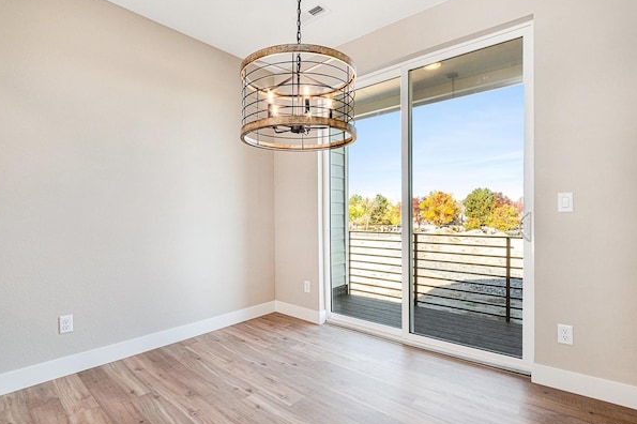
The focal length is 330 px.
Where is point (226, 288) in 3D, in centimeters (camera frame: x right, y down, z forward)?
(-96, 79, 343)

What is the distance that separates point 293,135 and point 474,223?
230cm

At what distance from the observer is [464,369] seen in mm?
2442

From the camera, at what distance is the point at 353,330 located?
3281 millimetres

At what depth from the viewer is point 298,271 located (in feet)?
12.2

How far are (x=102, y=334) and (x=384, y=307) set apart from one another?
2515mm

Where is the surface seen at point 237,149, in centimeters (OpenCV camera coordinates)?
(-87, -67, 354)

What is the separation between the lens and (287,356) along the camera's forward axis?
8.89ft

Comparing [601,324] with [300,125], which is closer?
[300,125]

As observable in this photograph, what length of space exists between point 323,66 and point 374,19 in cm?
78

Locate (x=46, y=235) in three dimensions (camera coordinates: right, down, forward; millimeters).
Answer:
(-1898, 161, 2290)

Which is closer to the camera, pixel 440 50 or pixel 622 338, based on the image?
pixel 622 338

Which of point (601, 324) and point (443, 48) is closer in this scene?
point (601, 324)

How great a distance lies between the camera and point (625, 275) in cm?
199

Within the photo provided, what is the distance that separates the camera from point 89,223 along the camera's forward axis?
2.49 meters

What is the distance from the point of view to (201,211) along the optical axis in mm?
3231

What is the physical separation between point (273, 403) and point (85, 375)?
4.75ft

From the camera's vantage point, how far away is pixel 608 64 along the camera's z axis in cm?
203

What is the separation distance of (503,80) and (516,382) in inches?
84.4

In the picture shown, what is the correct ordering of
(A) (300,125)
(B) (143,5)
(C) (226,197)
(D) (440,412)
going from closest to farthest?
(A) (300,125) → (D) (440,412) → (B) (143,5) → (C) (226,197)

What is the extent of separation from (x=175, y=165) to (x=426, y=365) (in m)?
2.70

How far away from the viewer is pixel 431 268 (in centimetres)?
290

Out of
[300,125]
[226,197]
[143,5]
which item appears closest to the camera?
[300,125]
